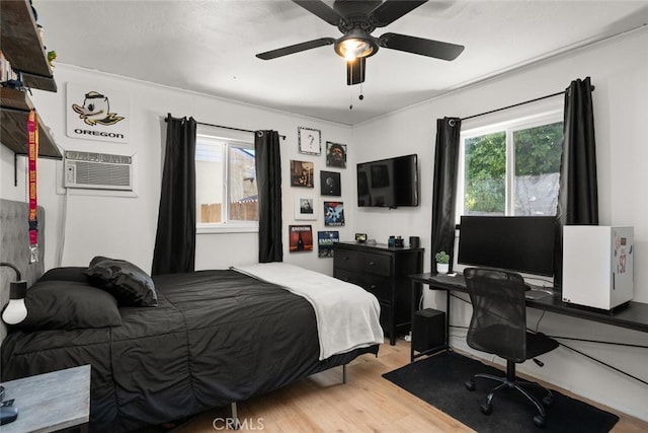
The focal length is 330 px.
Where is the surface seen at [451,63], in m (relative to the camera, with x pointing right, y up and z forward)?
(1.08, 1.30, 2.84)

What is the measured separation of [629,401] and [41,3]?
15.2 feet

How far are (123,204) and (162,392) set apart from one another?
6.71ft

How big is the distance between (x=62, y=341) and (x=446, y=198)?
3.21 metres

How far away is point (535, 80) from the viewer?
2879 mm

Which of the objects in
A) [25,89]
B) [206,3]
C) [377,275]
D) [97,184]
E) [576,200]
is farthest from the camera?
[377,275]

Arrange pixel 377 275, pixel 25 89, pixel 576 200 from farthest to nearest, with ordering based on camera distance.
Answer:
1. pixel 377 275
2. pixel 576 200
3. pixel 25 89

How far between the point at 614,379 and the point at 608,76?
2.20 meters

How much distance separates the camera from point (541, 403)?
2.39 meters

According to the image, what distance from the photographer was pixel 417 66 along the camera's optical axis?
2.91 meters

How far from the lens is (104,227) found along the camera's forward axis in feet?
10.1

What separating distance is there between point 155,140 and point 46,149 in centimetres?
136

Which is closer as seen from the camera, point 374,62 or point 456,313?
point 374,62

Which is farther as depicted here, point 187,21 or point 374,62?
point 374,62

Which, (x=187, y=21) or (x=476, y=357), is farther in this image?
(x=476, y=357)

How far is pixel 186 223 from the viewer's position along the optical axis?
3.36 metres

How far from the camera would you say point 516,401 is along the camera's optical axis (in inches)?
95.8

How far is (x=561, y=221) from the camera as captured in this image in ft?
8.46

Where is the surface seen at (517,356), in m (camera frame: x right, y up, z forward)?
(1.26, -0.91, 2.17)

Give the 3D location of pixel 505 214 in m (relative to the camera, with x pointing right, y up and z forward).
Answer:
(1.73, 0.02, 3.18)

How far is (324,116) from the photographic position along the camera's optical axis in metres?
4.40

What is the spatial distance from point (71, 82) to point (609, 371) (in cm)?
489

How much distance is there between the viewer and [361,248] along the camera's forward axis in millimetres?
3918
